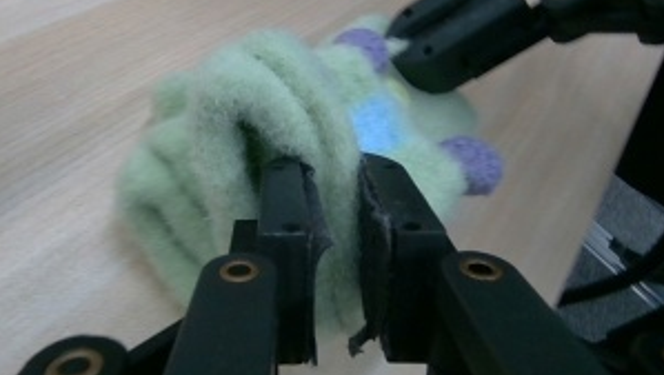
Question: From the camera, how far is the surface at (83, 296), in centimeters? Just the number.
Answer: 11.9

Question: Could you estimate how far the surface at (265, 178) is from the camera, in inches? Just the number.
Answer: 3.4

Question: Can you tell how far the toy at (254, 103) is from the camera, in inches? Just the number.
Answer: 3.6

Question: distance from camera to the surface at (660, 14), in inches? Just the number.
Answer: 4.1

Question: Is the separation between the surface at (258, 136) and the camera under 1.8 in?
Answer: No.

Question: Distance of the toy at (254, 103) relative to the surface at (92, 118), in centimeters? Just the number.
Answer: 7.8

